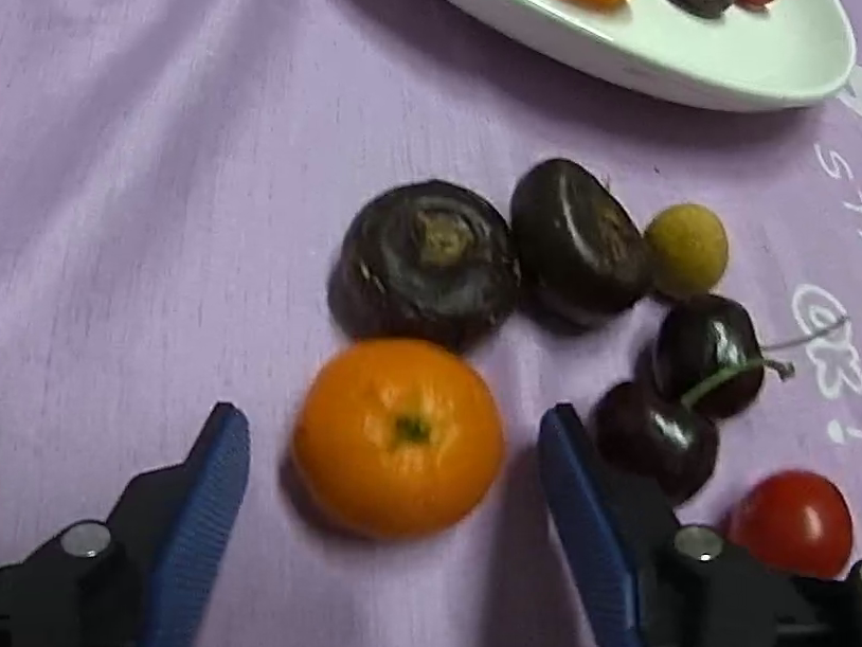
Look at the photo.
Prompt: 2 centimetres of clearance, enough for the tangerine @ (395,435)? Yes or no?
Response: No

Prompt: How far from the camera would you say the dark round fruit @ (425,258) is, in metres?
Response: 0.133 metres

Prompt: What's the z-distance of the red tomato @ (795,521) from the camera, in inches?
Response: 4.3 inches

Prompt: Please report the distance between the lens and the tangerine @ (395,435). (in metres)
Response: 0.103 metres

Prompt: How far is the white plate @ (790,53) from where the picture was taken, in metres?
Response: 0.241 metres

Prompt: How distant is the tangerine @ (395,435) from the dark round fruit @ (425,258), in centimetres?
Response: 4.2 centimetres

